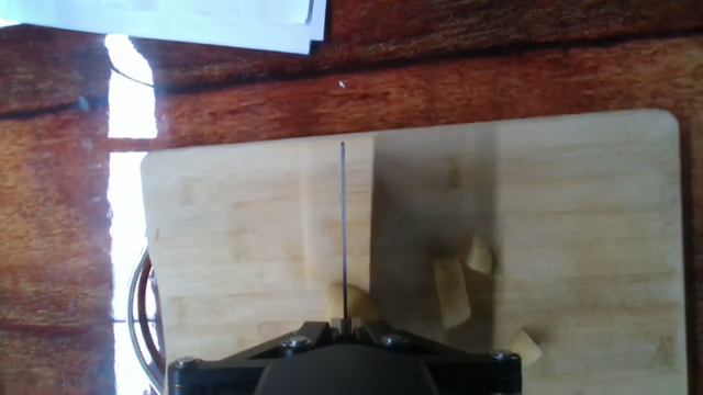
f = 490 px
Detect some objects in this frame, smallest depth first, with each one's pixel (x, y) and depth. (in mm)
wooden cutting board: [580, 214], 300 mm
yellow potato piece: [449, 280], 302 mm
yellow potato piece: [479, 257], 303 mm
yellow potato piece: [360, 304], 308 mm
yellow potato piece: [522, 343], 309 mm

